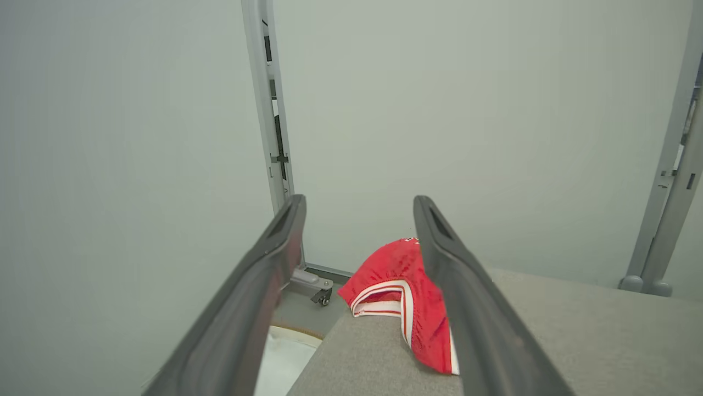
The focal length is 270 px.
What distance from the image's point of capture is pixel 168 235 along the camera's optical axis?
23.38 inches

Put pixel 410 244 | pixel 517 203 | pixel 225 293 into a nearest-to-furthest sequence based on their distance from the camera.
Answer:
pixel 225 293 → pixel 410 244 → pixel 517 203

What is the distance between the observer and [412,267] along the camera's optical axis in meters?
0.360

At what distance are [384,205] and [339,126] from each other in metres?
0.271

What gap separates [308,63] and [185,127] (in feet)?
1.217

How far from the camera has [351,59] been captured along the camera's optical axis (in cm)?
71.1

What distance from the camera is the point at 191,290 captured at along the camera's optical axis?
0.673 meters

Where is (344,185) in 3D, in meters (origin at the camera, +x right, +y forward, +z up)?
(-0.022, 0.839, 0.013)

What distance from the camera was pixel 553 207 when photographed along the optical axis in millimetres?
631

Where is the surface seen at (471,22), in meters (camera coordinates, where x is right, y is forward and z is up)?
(0.267, 0.586, 0.373)

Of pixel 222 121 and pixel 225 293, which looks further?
pixel 222 121

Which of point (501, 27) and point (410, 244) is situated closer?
point (410, 244)

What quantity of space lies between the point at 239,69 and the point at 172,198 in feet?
1.244

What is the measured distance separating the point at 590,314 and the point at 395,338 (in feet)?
0.878

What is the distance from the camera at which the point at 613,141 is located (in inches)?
21.58

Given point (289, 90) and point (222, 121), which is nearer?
point (222, 121)

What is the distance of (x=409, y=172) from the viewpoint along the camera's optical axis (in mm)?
745

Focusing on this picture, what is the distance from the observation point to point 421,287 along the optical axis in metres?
0.339

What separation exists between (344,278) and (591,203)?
725 millimetres

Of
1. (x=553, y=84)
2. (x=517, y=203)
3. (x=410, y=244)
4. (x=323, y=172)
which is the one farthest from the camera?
(x=323, y=172)

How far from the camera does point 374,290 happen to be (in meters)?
0.405

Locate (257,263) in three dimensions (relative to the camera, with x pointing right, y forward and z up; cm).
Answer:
(-2.6, 7.3, -2.0)

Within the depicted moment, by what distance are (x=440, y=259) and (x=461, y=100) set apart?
0.653 m
